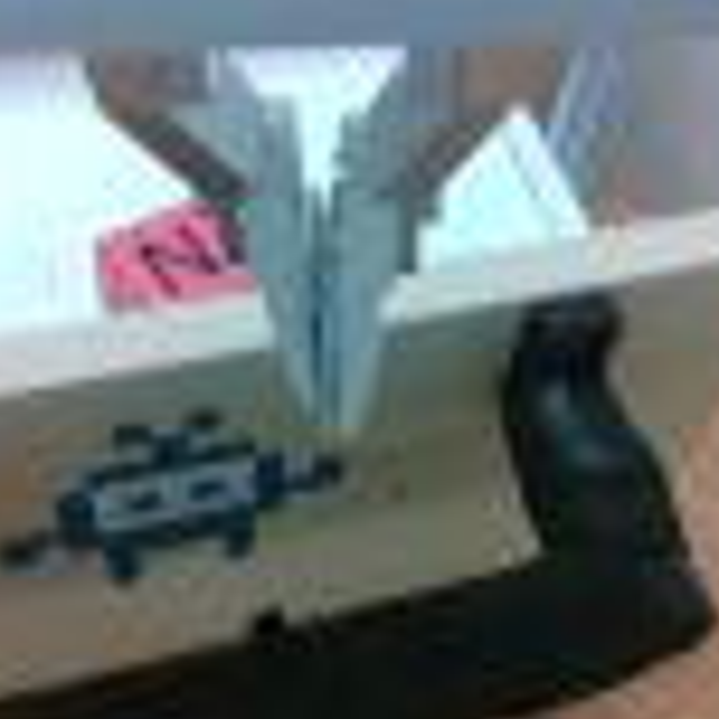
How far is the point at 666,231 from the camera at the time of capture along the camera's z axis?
9.43 inches

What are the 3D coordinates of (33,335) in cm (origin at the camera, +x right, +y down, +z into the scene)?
(-6.7, -0.5, 20.7)

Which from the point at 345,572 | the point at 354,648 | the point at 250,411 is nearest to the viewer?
the point at 354,648

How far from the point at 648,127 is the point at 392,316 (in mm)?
356

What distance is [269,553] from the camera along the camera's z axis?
0.295 meters

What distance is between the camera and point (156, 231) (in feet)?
0.877

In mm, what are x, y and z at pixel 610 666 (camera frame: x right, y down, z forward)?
(51, 63, 204)

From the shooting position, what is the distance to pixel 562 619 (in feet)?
0.668

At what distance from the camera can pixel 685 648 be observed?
214 millimetres

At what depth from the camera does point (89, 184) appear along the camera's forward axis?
320 millimetres

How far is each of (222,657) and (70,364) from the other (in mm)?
67

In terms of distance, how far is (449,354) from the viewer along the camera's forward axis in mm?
237

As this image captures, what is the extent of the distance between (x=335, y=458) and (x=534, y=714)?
85mm

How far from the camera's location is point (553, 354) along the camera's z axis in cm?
22.8

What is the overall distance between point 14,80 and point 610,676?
10.69 inches

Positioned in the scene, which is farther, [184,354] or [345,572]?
[345,572]

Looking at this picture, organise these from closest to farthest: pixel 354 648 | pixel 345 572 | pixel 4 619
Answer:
pixel 354 648 → pixel 4 619 → pixel 345 572

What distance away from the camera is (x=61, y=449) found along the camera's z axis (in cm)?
22.1

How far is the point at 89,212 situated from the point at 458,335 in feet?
0.462

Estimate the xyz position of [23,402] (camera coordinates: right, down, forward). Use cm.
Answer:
(-6.8, 0.9, 20.4)

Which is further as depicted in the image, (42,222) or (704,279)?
(42,222)

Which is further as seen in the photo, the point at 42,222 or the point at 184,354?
the point at 42,222
